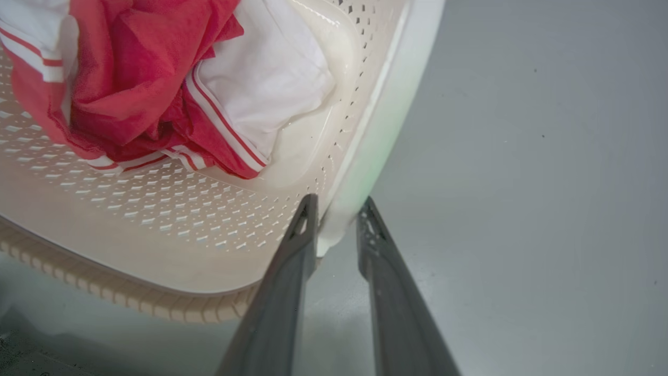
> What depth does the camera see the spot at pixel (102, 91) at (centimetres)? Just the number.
17.0
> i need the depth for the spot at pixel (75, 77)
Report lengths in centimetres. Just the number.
16.3
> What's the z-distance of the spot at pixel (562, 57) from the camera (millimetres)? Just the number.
252
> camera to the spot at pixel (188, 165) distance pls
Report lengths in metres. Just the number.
0.239
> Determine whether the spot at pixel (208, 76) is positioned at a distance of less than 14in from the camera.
yes
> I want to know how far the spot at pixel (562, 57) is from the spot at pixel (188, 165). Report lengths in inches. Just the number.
14.8
